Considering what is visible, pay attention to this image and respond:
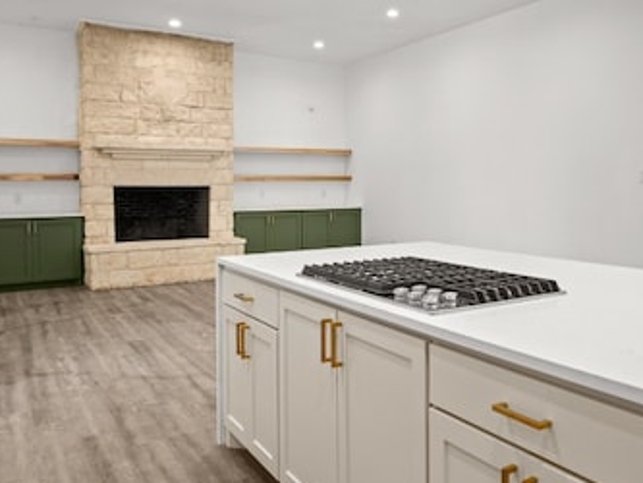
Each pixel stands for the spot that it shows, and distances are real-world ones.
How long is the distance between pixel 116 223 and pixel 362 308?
23.3ft

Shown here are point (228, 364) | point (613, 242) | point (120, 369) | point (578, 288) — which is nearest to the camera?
point (578, 288)

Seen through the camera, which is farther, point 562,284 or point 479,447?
point 562,284

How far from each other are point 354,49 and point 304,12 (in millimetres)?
1962

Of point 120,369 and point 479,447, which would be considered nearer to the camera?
point 479,447

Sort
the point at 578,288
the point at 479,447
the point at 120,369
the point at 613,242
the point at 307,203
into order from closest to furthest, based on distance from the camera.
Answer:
1. the point at 479,447
2. the point at 578,288
3. the point at 120,369
4. the point at 613,242
5. the point at 307,203

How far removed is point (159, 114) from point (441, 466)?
296 inches

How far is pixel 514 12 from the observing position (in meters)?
6.37

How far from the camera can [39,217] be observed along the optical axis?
7.98 meters

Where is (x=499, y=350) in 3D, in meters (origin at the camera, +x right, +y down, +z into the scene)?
(0.37, 0.23, 1.25)

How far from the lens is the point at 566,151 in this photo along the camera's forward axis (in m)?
5.80

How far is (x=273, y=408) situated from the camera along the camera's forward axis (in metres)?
2.48

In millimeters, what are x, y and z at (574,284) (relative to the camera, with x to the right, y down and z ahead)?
(827, 146, 1908)

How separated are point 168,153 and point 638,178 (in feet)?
19.0

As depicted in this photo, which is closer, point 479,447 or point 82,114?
point 479,447

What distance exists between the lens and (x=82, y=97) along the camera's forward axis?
7946mm

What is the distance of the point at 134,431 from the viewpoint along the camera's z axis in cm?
336

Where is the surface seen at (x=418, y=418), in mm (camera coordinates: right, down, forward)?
(254, 450, 1596)

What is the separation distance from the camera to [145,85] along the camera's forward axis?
8.19 m

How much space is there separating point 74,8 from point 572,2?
215 inches

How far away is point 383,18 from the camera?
7138 mm

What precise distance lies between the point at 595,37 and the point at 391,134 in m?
3.91

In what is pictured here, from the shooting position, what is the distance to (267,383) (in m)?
2.53
